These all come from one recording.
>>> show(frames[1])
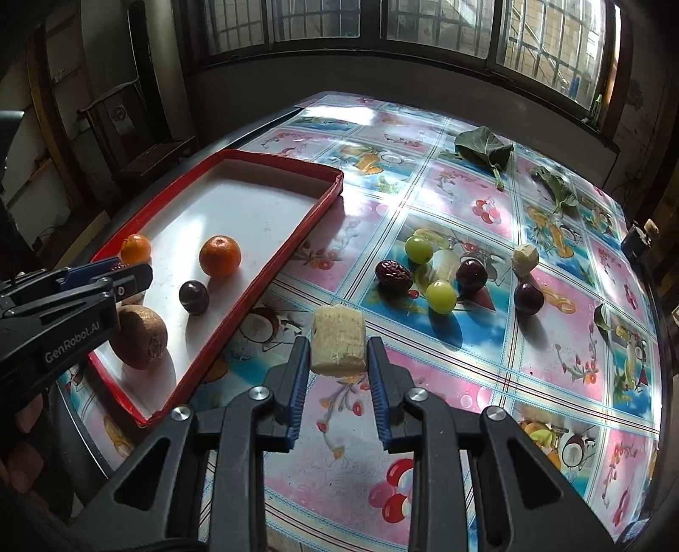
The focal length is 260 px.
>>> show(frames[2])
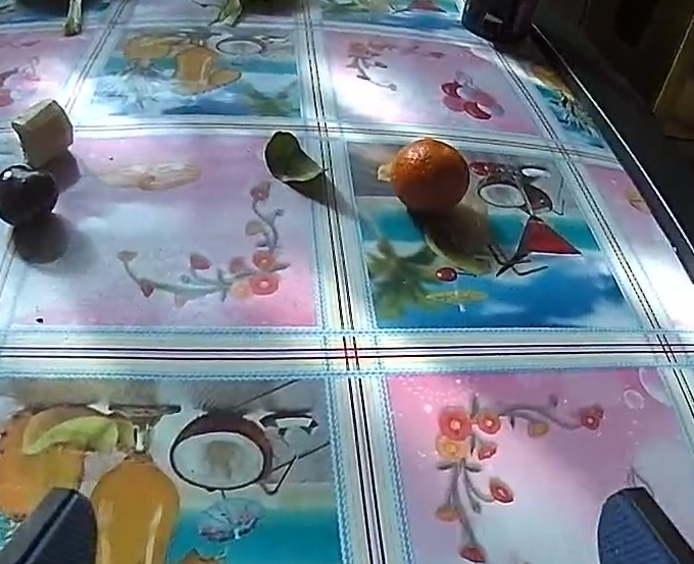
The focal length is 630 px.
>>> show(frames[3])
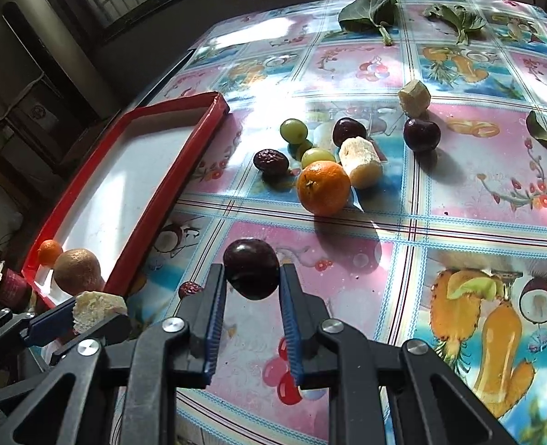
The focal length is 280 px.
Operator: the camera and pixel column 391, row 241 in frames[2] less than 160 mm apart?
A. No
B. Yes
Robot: A
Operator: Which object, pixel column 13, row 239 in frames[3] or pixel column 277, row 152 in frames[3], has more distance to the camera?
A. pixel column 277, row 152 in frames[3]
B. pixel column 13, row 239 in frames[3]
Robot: B
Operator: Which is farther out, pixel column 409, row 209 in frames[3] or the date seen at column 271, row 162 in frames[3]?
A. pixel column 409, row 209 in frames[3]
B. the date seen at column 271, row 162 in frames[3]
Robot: B
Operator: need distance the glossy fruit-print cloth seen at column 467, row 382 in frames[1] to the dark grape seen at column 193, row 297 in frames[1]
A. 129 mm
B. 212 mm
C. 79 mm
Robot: B
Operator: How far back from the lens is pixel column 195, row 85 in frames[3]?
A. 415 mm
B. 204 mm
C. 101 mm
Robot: A
